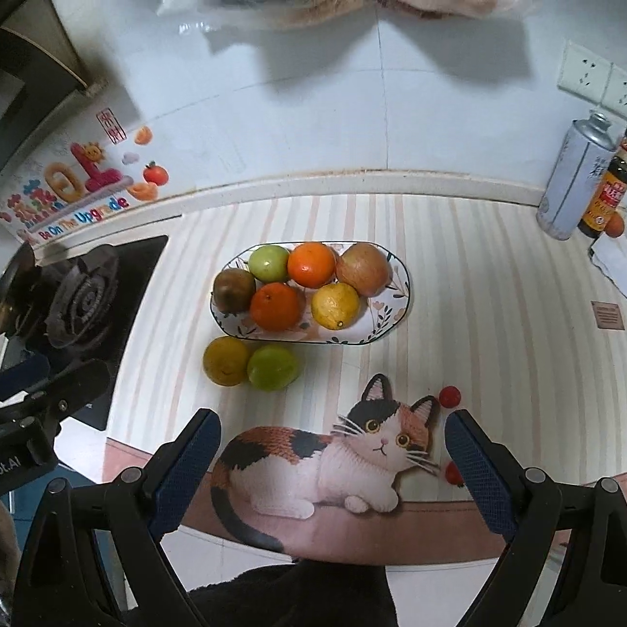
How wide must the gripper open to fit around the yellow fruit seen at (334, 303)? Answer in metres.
Looks like 0.057 metres.
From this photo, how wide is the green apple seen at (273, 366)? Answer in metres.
It's about 0.058 metres across.
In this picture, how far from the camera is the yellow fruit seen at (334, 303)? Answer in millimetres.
The camera is 340 millimetres from the yellow fruit seen at (334, 303).
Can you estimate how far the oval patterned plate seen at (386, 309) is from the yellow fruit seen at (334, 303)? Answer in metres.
About 0.080 metres, straight-line.
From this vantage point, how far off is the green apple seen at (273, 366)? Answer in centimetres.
It's about 33.6 centimetres away.
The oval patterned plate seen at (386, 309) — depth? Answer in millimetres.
Close to 384 millimetres.
